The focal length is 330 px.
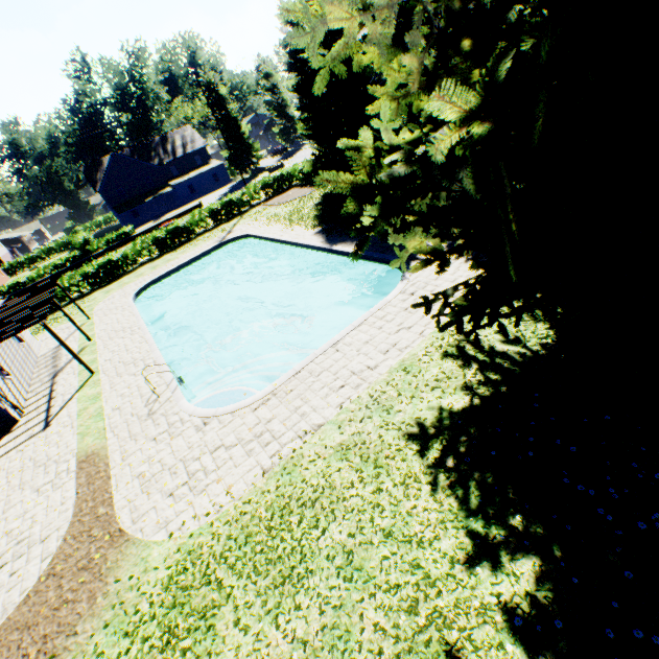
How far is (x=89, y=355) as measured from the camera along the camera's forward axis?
17.4 meters

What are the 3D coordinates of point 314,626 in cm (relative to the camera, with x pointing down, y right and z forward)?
(461, -23, 517)

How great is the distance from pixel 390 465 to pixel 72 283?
32.5 meters

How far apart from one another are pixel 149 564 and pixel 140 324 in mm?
14269

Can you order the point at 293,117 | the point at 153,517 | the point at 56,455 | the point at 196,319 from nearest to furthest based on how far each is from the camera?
the point at 153,517, the point at 56,455, the point at 196,319, the point at 293,117

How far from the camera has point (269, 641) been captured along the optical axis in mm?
5168

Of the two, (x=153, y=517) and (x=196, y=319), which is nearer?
(x=153, y=517)

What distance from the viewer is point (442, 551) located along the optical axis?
534 centimetres

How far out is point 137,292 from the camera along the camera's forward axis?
24.2 m

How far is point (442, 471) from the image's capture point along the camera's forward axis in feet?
20.9

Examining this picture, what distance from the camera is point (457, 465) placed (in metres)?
6.37

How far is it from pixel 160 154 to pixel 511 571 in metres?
74.5

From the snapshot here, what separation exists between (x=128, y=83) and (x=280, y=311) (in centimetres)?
7769

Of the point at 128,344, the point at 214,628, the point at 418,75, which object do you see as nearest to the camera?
the point at 418,75

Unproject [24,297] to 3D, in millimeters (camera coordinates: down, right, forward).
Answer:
(-1874, -17671, 19309)

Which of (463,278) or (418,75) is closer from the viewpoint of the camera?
(418,75)

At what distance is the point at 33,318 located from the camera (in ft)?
46.7

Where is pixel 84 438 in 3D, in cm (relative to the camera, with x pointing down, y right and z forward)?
(375, -846, 1147)

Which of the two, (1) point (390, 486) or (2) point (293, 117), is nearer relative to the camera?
(1) point (390, 486)

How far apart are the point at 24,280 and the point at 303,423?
4776 centimetres

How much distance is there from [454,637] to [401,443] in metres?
3.18

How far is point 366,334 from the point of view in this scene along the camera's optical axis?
10.7 meters

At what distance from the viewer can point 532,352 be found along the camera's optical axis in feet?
26.1
